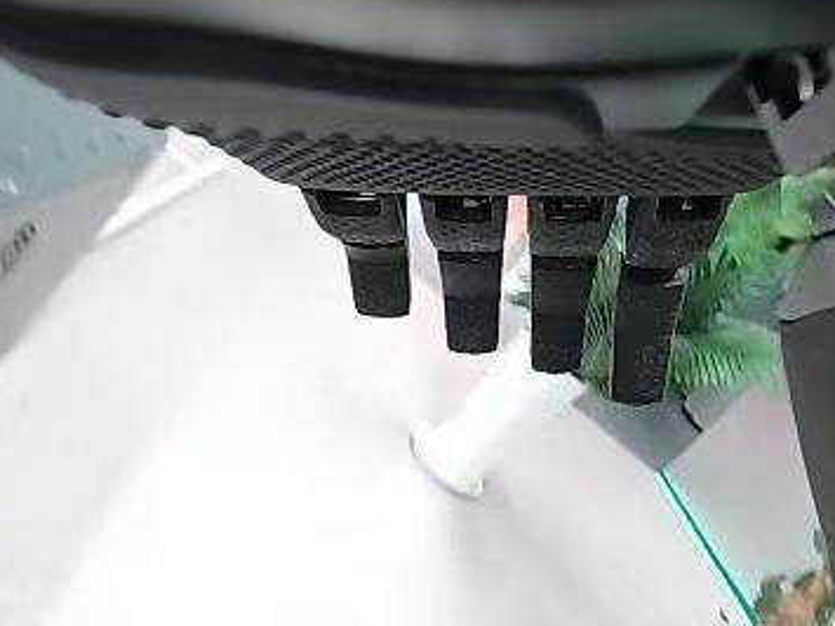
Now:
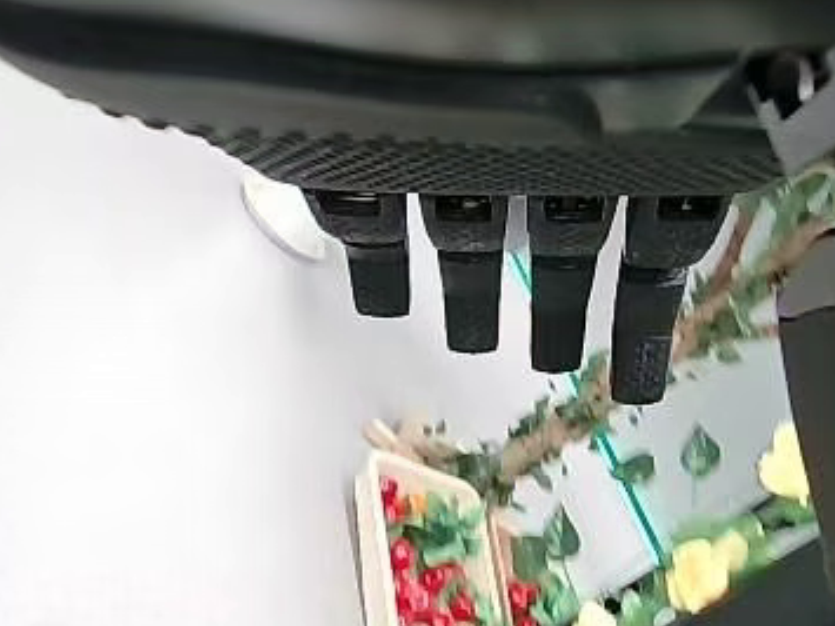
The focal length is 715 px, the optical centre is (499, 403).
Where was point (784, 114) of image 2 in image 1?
on the gripper
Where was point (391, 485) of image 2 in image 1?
out of view
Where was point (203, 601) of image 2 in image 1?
out of view
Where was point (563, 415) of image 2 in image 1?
out of view
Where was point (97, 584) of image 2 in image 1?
out of view
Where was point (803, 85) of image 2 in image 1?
on the gripper
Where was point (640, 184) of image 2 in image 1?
on the gripper
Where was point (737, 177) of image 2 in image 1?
on the gripper
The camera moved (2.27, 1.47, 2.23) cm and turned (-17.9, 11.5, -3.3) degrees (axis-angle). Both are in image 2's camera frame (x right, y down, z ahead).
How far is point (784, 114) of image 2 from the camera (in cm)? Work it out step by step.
Same point in image 1: it moves with the camera, so can't triangulate
Estimated depth ≈ 6.0 cm
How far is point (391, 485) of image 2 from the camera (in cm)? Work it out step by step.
Same point in image 1: out of view, so can't triangulate
Estimated depth ≈ 119.3 cm
